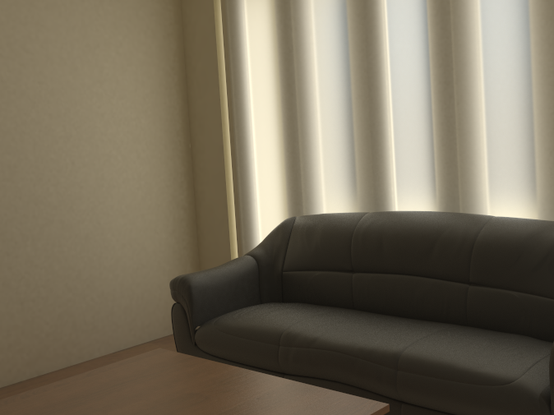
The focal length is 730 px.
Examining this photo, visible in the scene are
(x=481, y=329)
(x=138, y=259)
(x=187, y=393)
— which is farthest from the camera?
(x=138, y=259)

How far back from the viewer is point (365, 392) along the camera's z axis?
124 inches

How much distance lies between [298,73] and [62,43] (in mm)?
1491

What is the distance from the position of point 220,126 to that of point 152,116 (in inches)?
18.9

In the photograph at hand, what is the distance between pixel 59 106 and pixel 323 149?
1.67m

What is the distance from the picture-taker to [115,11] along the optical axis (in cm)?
481

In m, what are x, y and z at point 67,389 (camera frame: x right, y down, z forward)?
(-0.77, 0.67, 2.73)

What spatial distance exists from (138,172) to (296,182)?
44.4 inches

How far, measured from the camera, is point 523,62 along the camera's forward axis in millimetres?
3540

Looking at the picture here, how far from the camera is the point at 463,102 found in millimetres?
3784

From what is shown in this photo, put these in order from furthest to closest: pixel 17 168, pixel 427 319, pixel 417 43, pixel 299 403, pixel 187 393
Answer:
pixel 17 168 > pixel 417 43 > pixel 427 319 > pixel 187 393 > pixel 299 403

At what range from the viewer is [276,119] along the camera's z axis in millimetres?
4689

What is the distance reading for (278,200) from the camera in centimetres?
476

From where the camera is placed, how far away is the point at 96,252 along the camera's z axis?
4755 millimetres

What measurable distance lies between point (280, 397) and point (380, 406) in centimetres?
35

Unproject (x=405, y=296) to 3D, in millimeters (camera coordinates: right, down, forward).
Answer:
(637, 439, 3631)

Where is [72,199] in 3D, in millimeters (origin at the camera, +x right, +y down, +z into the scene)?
(-1293, -53, 4615)

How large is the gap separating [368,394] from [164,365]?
0.88 meters

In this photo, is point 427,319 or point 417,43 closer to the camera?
point 427,319

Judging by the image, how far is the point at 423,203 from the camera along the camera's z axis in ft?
13.2

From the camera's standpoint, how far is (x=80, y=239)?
15.3 feet

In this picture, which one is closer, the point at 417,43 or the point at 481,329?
the point at 481,329

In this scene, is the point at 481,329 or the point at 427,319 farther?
the point at 427,319
